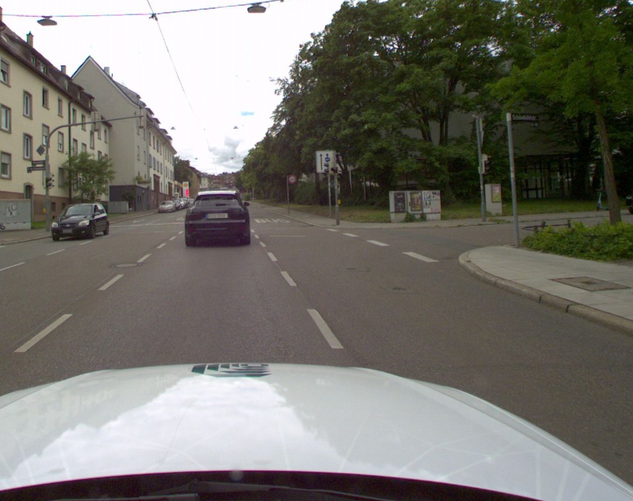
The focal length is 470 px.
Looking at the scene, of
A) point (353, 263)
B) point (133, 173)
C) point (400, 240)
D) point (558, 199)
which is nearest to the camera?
point (353, 263)

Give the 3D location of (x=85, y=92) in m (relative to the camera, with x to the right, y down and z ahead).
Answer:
(-26.79, -17.82, 48.72)

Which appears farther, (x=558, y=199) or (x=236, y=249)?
(x=558, y=199)

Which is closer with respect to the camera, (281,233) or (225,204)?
(225,204)

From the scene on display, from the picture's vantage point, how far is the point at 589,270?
27.5 ft

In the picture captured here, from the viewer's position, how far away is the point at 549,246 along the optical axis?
1063 centimetres

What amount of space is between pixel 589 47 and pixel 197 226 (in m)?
10.2

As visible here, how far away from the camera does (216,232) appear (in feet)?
42.6

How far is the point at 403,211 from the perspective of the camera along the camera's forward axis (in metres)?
23.6

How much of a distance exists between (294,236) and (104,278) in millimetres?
9111

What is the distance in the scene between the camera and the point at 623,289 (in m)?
7.11

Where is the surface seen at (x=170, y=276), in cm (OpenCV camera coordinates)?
(-271, 49, 839)

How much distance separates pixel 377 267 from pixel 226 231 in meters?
5.24

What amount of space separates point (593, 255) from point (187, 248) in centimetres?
922

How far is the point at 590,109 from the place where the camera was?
11332mm

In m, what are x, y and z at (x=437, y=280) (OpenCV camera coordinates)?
(1.86, 0.44, 8.39)

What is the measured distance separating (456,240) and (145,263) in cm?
841

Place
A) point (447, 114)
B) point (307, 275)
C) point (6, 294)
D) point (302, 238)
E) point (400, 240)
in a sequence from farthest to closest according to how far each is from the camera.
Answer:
point (447, 114) → point (302, 238) → point (400, 240) → point (307, 275) → point (6, 294)

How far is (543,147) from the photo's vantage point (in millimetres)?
41424

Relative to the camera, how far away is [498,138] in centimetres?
4066

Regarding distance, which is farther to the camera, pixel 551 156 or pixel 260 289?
pixel 551 156

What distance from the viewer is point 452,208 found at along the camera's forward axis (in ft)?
96.6

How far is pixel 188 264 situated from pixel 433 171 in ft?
71.5
